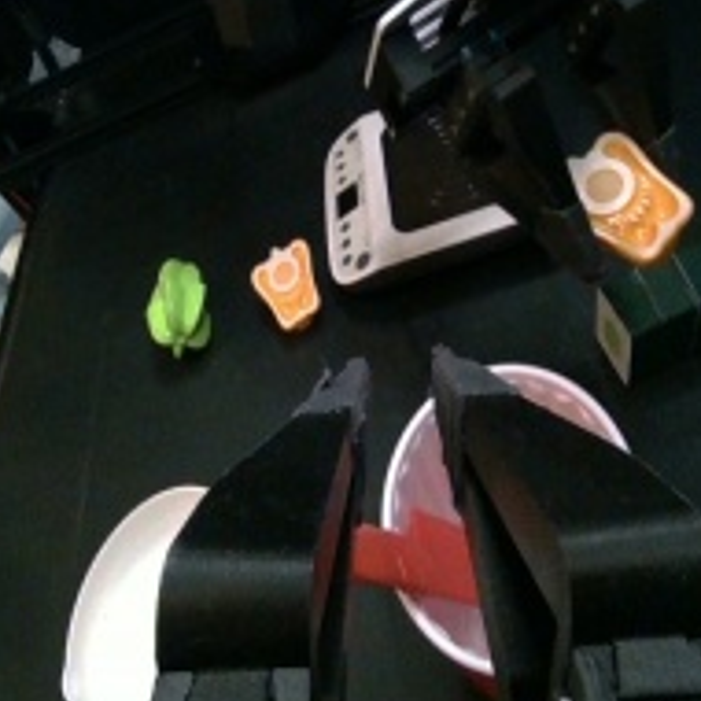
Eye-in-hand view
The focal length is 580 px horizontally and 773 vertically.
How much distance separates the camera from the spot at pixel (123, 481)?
The range from the camera to the spot at pixel (123, 481) is 46.9 cm.
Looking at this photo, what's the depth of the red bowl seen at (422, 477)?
Relative to the camera, the red bowl seen at (422, 477) sits at a depth of 27.3 cm.
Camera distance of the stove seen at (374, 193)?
Looking through the camera, the stove seen at (374, 193) is about 50.6 cm away.
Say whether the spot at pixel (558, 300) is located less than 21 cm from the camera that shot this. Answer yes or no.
no
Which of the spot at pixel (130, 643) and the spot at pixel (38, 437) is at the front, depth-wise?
Of the spot at pixel (130, 643) and the spot at pixel (38, 437), the lower depth value goes to the spot at pixel (130, 643).
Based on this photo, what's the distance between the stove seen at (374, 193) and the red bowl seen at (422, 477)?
The 3D distance between the stove seen at (374, 193) and the red bowl seen at (422, 477) comes to 27.6 cm.
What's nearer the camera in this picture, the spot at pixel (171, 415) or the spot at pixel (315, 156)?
Between the spot at pixel (315, 156) and the spot at pixel (171, 415), the nearer to the camera turns out to be the spot at pixel (171, 415).
